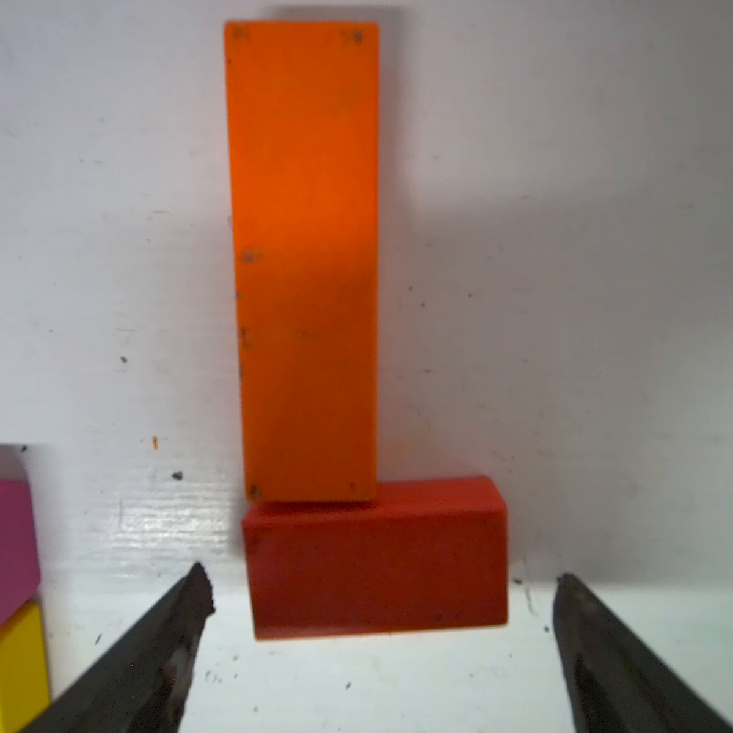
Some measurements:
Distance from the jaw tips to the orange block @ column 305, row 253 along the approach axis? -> Around 2.2 centimeters to go.
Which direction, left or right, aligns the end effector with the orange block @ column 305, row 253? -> Left, that's it.
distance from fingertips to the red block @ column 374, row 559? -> 1.0 centimeters away.
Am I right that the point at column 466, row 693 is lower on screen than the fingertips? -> Yes.
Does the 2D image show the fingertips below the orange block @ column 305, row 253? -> Yes.
